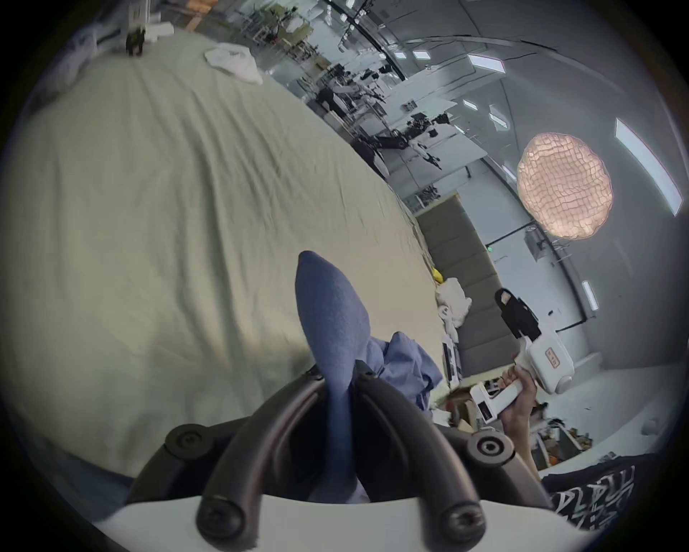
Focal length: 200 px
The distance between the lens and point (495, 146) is 528.3 cm.
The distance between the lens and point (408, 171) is 311.1 cm.
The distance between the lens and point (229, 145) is 26.1 cm.
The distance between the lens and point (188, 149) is 19.5 cm.
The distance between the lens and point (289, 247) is 29.6 cm.
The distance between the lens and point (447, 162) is 253.8 cm.
